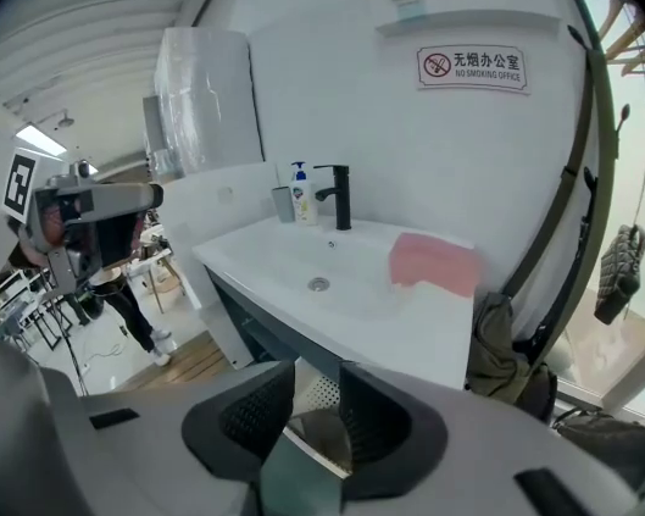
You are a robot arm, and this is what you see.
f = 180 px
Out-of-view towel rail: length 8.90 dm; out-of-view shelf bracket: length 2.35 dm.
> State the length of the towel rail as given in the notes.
The towel rail is given as 8.90 dm long.
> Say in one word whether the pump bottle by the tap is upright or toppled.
Upright
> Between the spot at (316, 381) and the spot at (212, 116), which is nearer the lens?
The spot at (316, 381)
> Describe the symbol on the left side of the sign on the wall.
It is a red circle with a slash across a cigarette.
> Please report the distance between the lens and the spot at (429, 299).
25.3 centimeters
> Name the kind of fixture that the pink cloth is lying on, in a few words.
A white sink countertop
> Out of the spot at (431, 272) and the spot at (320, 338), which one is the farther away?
The spot at (431, 272)
